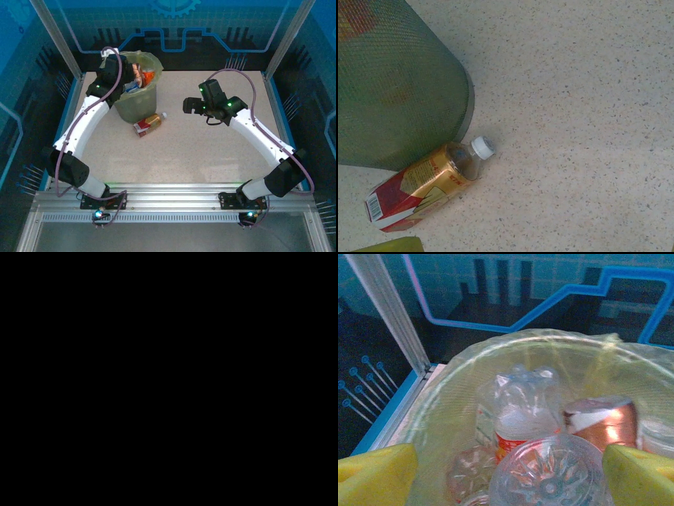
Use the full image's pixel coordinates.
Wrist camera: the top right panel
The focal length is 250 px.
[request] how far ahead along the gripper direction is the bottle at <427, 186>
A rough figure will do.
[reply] 19 cm.
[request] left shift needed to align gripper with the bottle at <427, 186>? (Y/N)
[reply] Y.
